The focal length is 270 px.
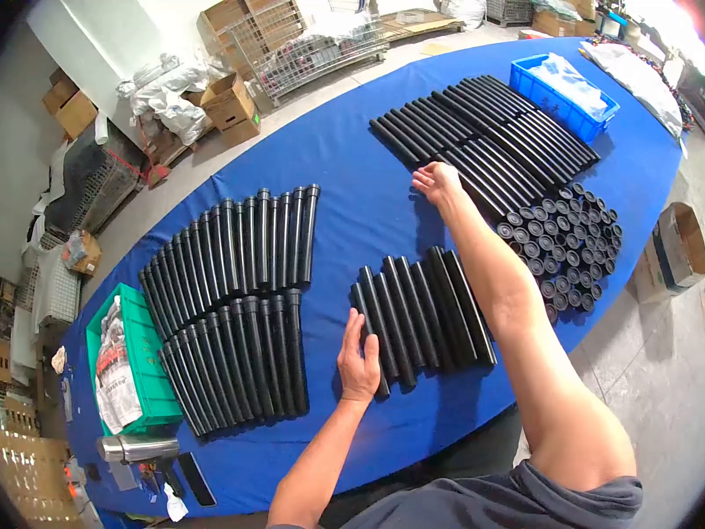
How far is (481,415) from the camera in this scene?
38.4 cm

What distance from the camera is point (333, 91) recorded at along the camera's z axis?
1.858m

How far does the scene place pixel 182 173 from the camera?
1.843 m

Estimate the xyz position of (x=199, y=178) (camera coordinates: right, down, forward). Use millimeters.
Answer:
(-1161, -657, 1735)

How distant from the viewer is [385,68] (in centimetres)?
184.6

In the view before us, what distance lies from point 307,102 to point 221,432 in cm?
214.1

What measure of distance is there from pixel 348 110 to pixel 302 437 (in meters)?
0.854

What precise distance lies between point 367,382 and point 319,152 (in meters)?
0.585

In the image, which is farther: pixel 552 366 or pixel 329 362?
pixel 329 362

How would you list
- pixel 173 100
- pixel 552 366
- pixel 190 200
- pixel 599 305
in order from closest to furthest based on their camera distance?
pixel 552 366, pixel 599 305, pixel 190 200, pixel 173 100

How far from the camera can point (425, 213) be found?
55.1cm

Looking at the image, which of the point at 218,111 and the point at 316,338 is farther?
the point at 218,111

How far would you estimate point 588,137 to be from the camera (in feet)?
1.503

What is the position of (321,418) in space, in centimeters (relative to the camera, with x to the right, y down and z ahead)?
(-5.9, 28.9, 44.7)

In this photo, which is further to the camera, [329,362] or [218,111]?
[218,111]

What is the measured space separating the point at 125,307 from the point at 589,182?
4.016 ft

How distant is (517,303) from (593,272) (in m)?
0.297

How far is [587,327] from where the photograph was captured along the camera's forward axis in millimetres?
365

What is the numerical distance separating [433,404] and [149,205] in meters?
2.144

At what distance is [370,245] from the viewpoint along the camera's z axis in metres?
0.558

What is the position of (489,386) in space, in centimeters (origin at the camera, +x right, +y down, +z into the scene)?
(24.2, 21.4, 39.6)

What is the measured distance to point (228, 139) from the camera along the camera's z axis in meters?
1.837

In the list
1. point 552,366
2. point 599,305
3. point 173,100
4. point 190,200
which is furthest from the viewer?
point 173,100
